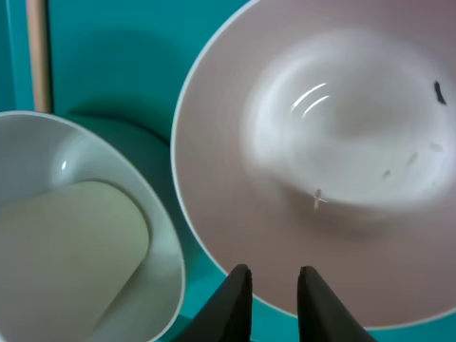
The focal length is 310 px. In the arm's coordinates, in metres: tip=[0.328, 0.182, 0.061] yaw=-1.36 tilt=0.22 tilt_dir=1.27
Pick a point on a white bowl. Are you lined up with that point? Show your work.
White bowl: pixel (373, 133)
Going straight down, the gripper lands at: (296, 205)
Offset right in the picture ~ 0.033 m
Offset up in the picture ~ 0.036 m
Picture right, in the arm's axes = (cos(yaw), sin(yaw)) = (cos(-1.36), sin(-1.36)) = (0.209, -0.978)
Picture up, in the arm's axes = (-sin(yaw), cos(yaw)) = (0.978, 0.209)
Move = offset right * picture right + offset up * picture up = 0.033 * (0.209, -0.978) + 0.036 * (0.978, 0.209) = (0.042, -0.025) m
Target = tip + move = (0.328, 0.182) + (0.042, -0.025) = (0.370, 0.157) m
Length of the move = sqrt(0.042**2 + (-0.025)**2) = 0.049 m
Lined up (within 0.02 m)? 0.049 >= 0.02, so no
